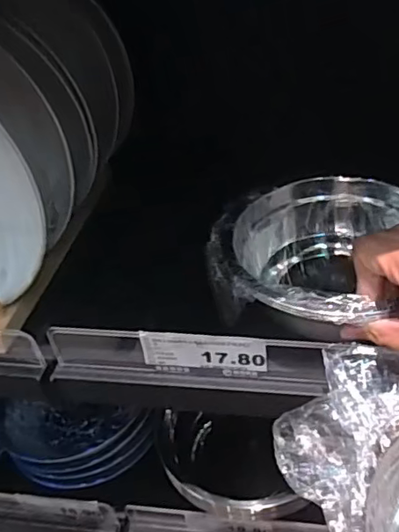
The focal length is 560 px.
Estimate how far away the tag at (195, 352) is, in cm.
40.6
